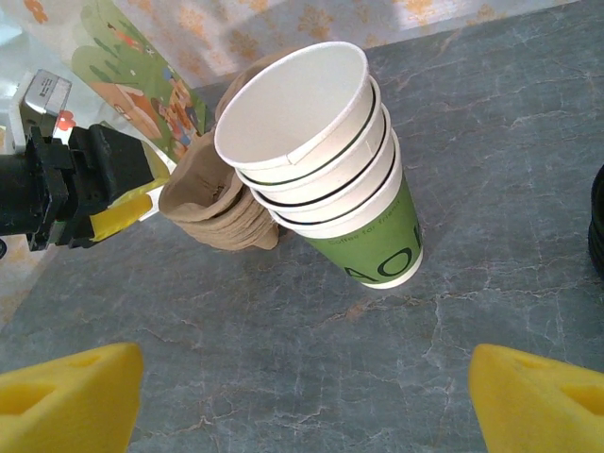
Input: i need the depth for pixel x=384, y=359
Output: 0.254 m
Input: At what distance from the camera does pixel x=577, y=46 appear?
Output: 0.320 m
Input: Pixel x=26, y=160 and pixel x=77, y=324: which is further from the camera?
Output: pixel x=77, y=324
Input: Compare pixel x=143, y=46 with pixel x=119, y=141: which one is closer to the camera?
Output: pixel x=119, y=141
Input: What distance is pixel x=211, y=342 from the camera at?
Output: 0.336 m
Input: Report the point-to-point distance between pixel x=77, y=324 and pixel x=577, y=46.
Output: 0.607 m
